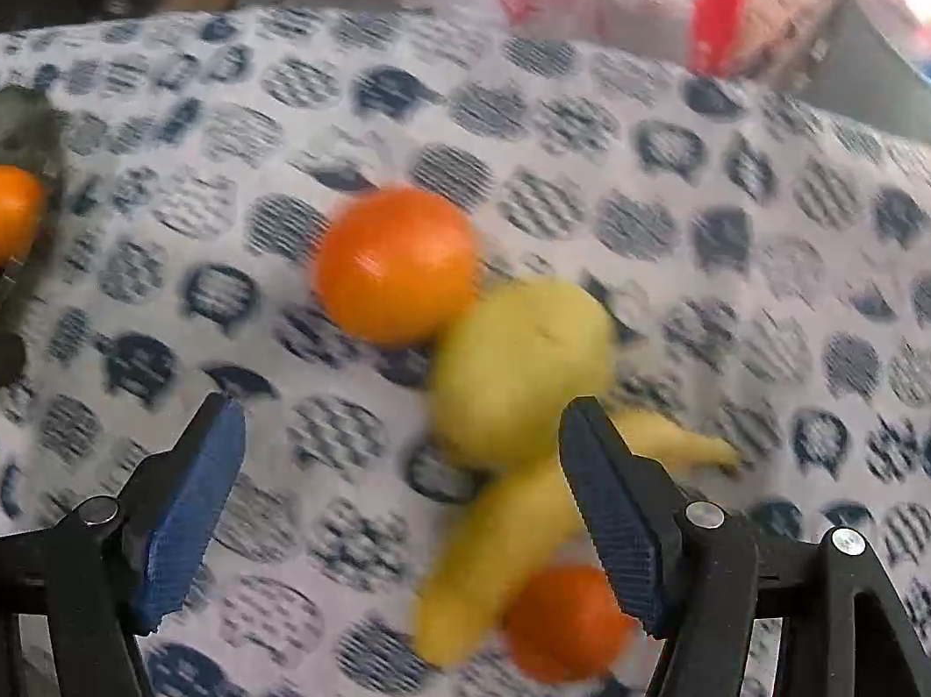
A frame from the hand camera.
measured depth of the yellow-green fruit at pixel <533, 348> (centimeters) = 17.7
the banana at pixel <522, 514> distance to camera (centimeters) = 18.1
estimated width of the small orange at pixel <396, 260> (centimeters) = 6.4
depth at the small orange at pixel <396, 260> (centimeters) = 20.0
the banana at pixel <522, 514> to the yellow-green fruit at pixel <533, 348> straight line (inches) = 2.5
